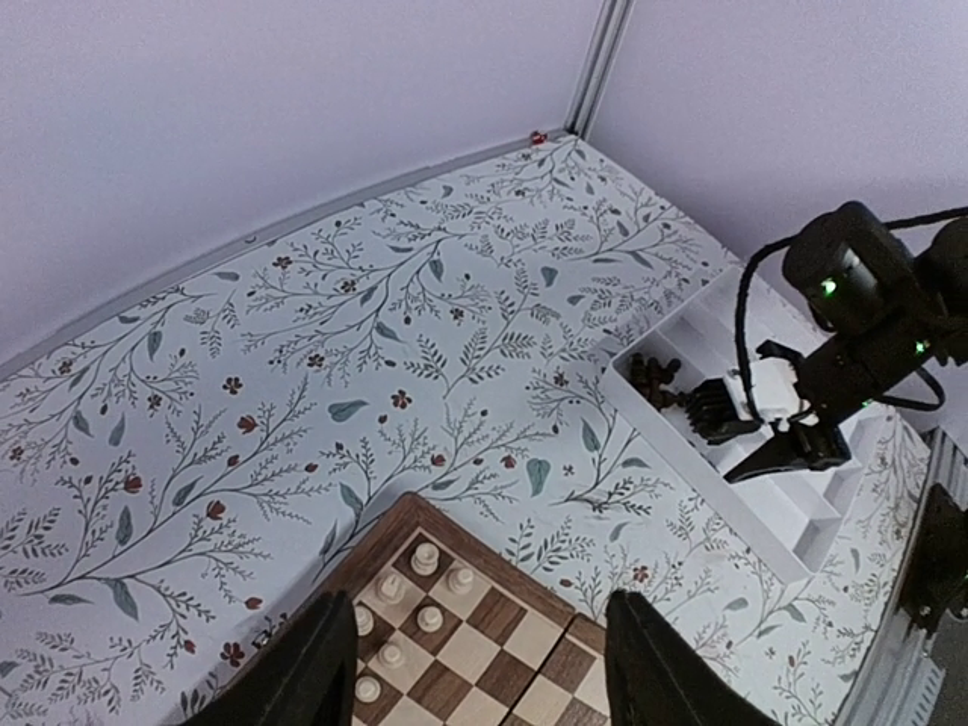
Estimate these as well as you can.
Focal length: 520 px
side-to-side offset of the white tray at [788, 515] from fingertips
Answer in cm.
28.9 centimeters right, roughly.
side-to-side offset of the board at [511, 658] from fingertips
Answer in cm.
2.0 centimeters right, roughly.
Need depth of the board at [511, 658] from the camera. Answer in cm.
Depth: 28.8 centimeters.
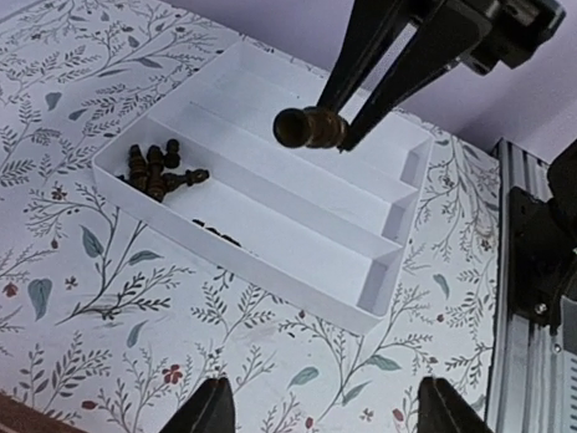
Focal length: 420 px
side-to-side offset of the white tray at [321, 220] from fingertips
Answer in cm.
0.4 centimeters left, roughly.
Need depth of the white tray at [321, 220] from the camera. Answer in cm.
Depth: 37.0 centimeters.
